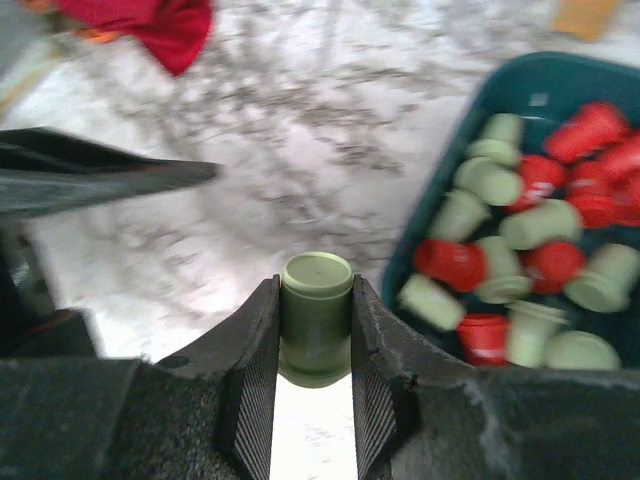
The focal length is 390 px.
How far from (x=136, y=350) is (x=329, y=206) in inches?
8.84

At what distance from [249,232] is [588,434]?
35.3 cm

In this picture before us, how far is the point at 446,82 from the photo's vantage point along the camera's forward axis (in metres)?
0.365

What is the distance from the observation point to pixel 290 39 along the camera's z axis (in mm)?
425

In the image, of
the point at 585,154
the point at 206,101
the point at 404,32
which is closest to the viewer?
the point at 585,154

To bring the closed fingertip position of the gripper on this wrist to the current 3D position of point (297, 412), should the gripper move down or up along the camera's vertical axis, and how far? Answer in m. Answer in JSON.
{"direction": "down", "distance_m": 0.119}

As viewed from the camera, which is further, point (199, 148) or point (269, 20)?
point (269, 20)

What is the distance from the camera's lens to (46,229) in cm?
43.3

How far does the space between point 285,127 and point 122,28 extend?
0.797 ft

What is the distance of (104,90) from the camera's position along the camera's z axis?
0.472m

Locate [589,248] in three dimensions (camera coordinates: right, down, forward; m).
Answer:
(0.202, 0.005, 0.294)

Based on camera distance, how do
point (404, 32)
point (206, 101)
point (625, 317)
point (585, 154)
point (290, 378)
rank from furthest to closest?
point (206, 101)
point (404, 32)
point (585, 154)
point (625, 317)
point (290, 378)

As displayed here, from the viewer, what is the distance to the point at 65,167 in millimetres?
122

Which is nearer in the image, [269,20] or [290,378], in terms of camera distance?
[290,378]

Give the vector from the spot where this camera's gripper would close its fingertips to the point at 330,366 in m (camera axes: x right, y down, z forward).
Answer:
(0.009, 0.026, -0.011)

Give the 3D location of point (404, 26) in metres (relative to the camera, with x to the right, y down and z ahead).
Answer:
(0.083, -0.218, 0.394)

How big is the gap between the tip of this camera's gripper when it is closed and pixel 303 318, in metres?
0.022

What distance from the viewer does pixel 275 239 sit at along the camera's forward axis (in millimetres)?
362

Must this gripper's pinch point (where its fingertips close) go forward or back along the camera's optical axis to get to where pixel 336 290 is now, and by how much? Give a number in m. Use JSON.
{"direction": "back", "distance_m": 0.023}

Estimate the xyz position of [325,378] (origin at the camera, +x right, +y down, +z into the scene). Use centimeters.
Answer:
(0.1, 4.8, 13.9)

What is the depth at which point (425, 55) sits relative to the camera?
1.243 ft

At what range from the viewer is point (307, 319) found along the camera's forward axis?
128mm

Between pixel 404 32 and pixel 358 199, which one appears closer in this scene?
pixel 358 199

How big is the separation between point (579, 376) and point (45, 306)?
0.620 ft

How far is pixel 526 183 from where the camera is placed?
0.955ft

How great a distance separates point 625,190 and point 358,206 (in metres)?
0.196

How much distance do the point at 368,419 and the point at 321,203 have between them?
11.46 inches
